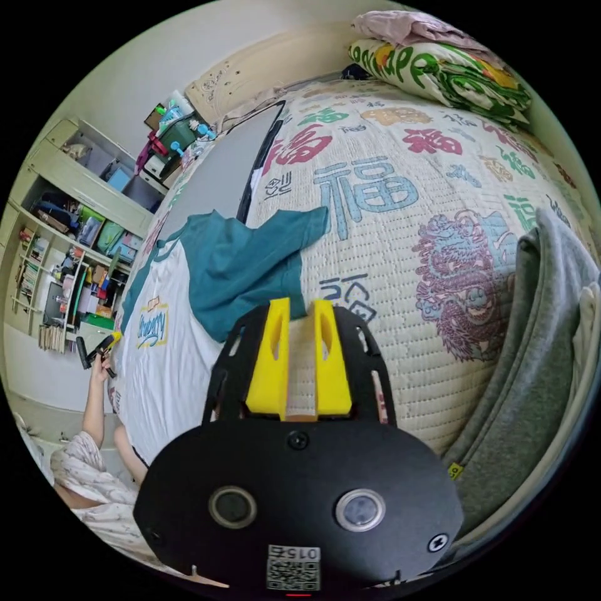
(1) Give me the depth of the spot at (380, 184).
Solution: approximately 308 millimeters
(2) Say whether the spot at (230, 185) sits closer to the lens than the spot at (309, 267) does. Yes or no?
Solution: no
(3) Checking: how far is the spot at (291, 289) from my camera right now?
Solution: approximately 302 millimeters
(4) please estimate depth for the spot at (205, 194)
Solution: approximately 618 millimeters
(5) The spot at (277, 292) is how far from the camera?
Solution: approximately 304 millimeters
